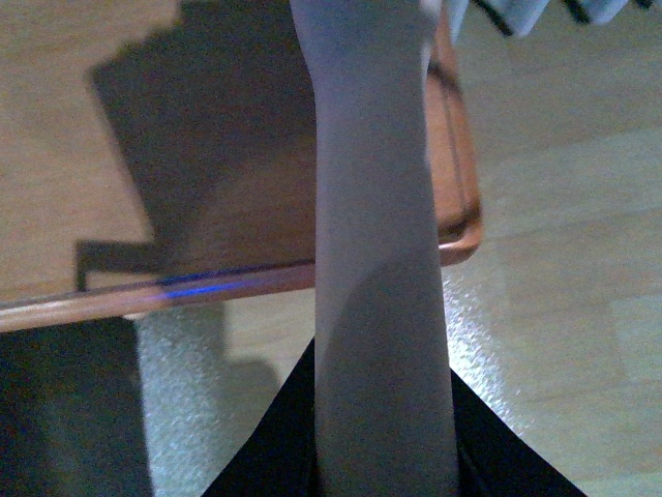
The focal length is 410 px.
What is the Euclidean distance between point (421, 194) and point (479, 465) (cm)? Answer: 5
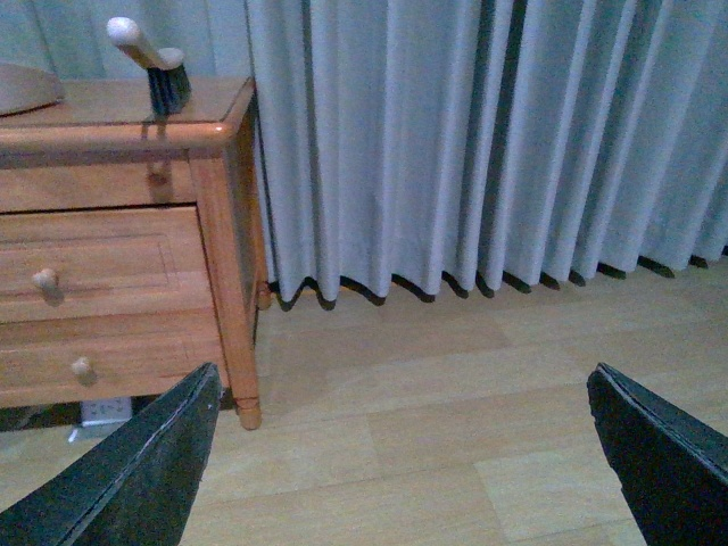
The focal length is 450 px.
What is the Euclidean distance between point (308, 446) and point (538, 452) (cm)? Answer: 38
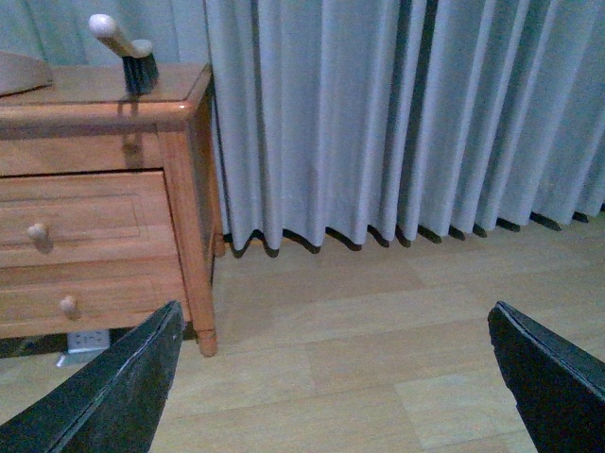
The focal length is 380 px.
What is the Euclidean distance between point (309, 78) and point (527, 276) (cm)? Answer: 78
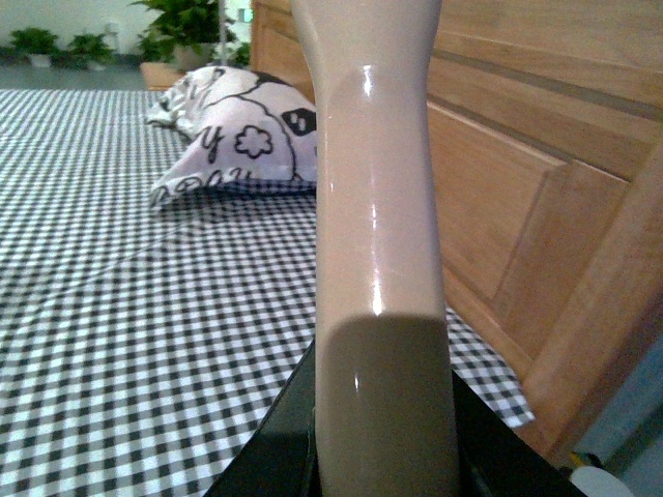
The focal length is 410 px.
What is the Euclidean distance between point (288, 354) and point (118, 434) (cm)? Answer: 18
